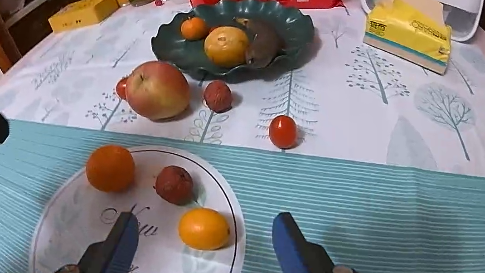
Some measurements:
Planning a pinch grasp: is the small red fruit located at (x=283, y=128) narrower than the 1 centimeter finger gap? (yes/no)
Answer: no
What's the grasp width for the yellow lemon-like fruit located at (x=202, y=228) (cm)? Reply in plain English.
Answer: The breadth of the yellow lemon-like fruit located at (x=202, y=228) is about 3.6 centimeters.
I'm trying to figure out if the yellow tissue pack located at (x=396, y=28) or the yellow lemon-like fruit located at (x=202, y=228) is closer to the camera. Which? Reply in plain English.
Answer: Looking at the yellow tissue pack located at (x=396, y=28) and the yellow lemon-like fruit located at (x=202, y=228), what sits nearer the lens is the yellow lemon-like fruit.
